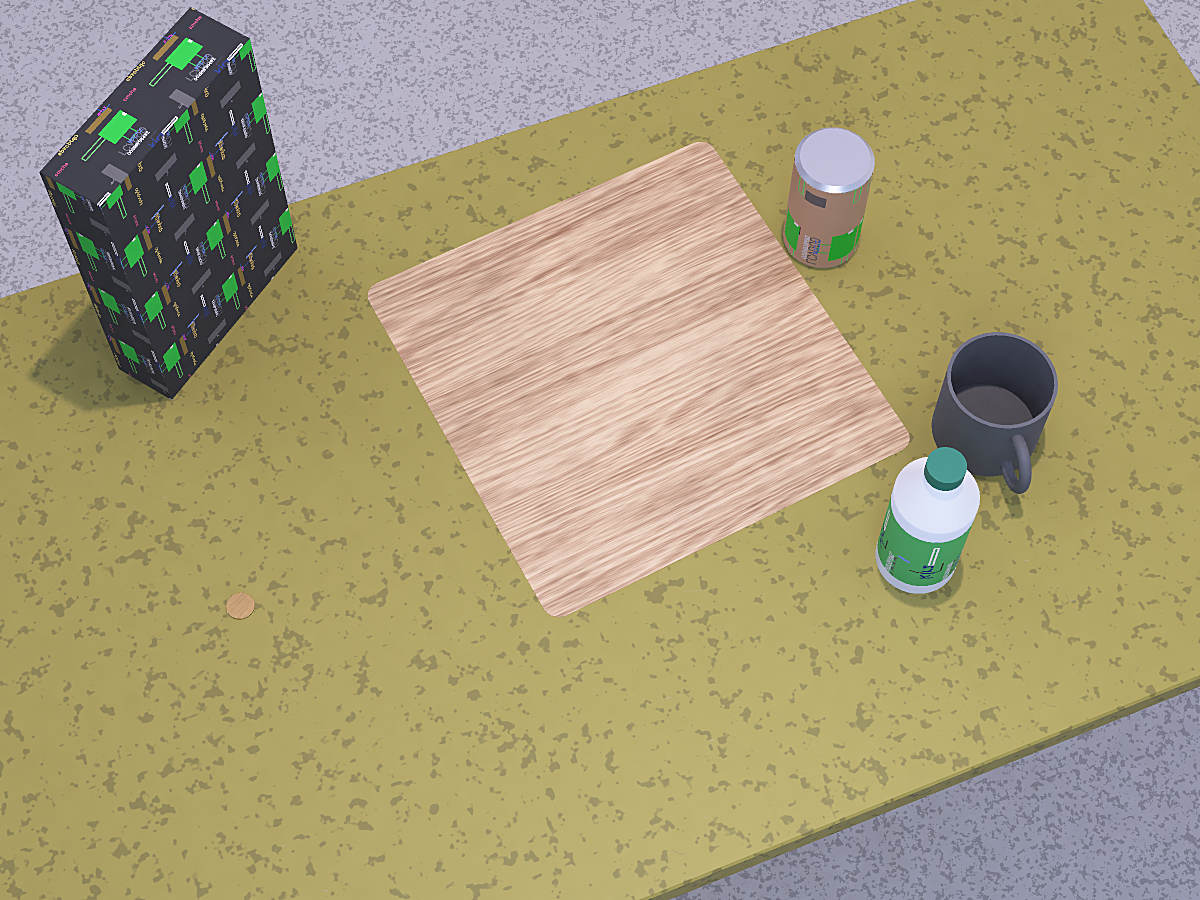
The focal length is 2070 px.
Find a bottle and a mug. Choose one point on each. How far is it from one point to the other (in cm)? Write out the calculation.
Bottle: at (927, 522), depth ≈ 155.3 cm
Mug: at (996, 395), depth ≈ 173.6 cm
Gap across the image ≈ 13.2 cm
Depth gap = 173.6 - 155.3 = 18.3 cm
Total distance = √(gap across the image² + depth gap²) = √(13.2² + 18.3²) = 22.6 cm
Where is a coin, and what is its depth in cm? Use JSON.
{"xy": [240, 606], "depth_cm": 164.7}
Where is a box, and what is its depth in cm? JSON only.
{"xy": [175, 202], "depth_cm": 157.3}
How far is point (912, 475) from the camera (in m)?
1.559
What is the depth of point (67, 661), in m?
1.627
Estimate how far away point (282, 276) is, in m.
1.791
